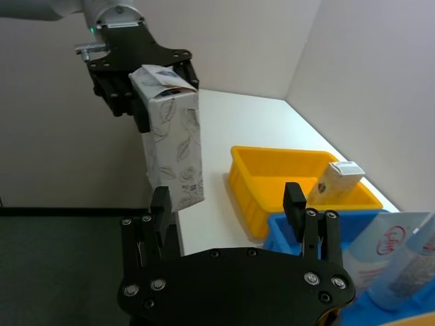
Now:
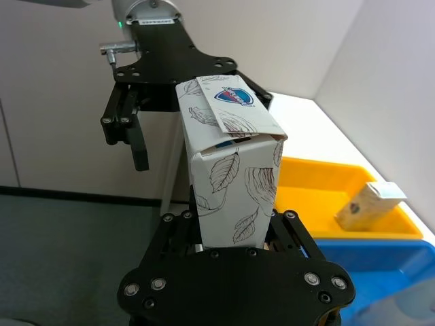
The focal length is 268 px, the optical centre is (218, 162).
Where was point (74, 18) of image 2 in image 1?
[49, 35]
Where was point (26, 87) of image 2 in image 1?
[3, 104]
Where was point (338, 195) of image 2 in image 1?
[309, 180]
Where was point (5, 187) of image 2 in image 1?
out of view
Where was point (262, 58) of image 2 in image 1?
[232, 64]
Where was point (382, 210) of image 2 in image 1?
[346, 186]
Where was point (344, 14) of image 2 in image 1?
[304, 19]
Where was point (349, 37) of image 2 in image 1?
[311, 40]
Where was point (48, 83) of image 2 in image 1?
[26, 99]
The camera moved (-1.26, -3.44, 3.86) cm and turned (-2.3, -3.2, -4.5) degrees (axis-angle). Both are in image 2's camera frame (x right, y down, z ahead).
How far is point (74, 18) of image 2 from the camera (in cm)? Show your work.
Same point in image 1: (49, 35)
Lens distortion: small
Without the rotation = (49, 35) rotated by (2.3, 3.2, 4.5) degrees = (77, 14)
Shift in y = 14 − 18 = -4 px, too small to triangulate
Estimated depth ≈ 75.7 cm
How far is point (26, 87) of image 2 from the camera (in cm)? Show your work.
Same point in image 1: (3, 104)
Lens distortion: small
Without the rotation = (3, 104) rotated by (2.3, 3.2, 4.5) degrees = (30, 80)
Shift in y = 80 − 87 = -7 px, too small to triangulate
Estimated depth ≈ 86.9 cm
